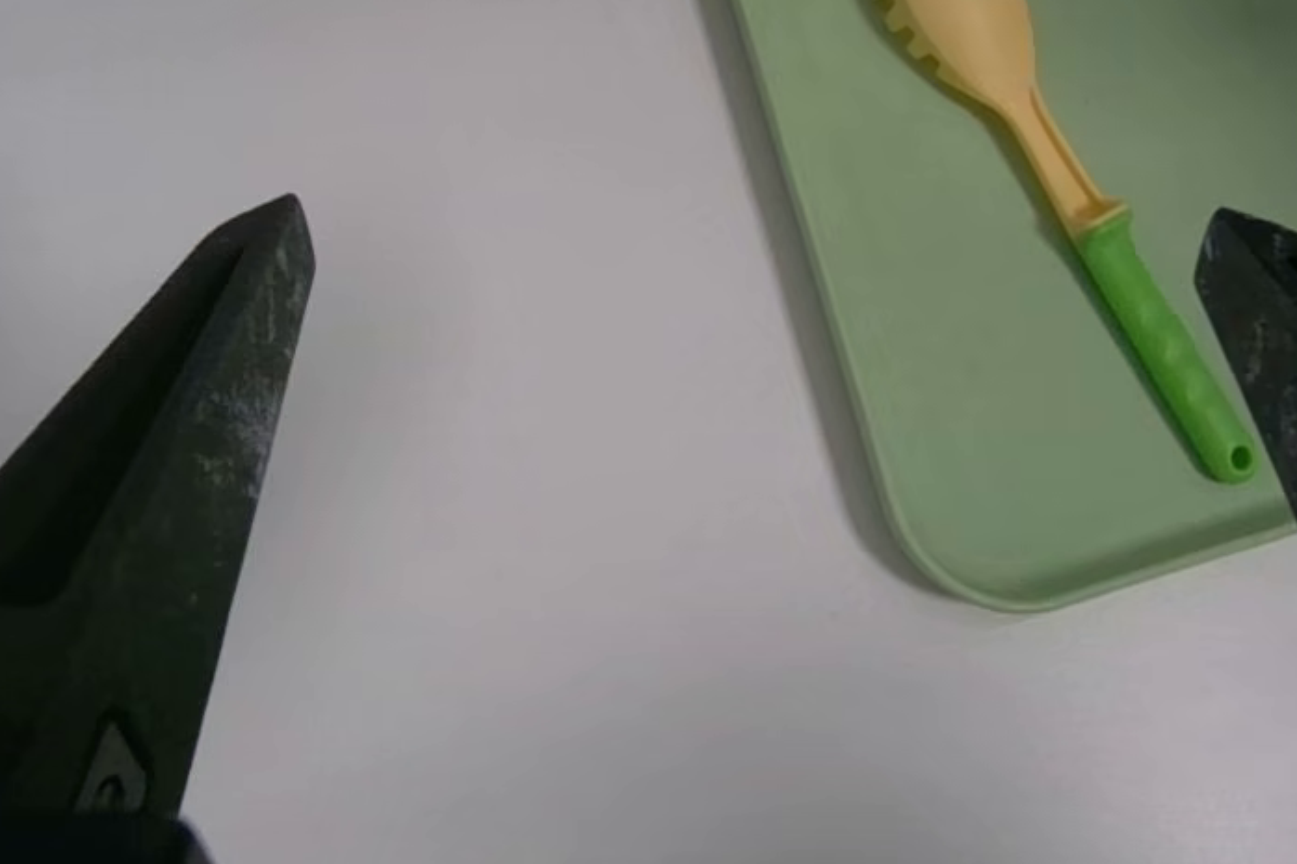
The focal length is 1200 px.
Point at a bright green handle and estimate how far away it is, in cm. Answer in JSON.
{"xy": [1201, 405], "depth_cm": 31.1}
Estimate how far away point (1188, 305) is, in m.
0.326
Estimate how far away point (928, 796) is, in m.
0.289
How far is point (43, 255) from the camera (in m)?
0.296
